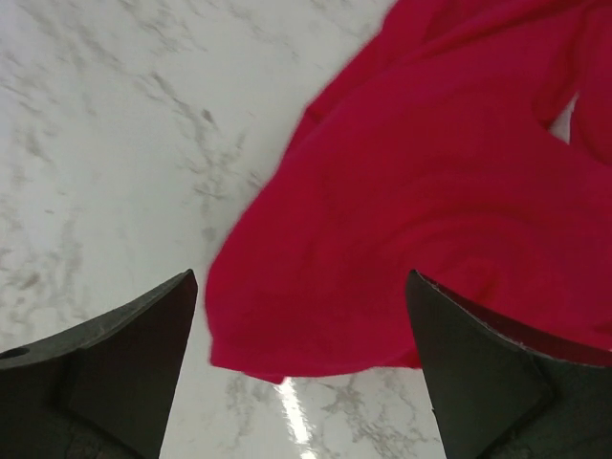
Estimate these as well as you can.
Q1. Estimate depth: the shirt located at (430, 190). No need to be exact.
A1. 11 in

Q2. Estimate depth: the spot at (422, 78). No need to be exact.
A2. 12 in

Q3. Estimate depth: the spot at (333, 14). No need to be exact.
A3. 13 in

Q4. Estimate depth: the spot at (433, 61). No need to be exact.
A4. 12 in

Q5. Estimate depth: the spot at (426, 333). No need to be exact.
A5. 5 in

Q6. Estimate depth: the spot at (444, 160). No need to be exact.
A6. 11 in

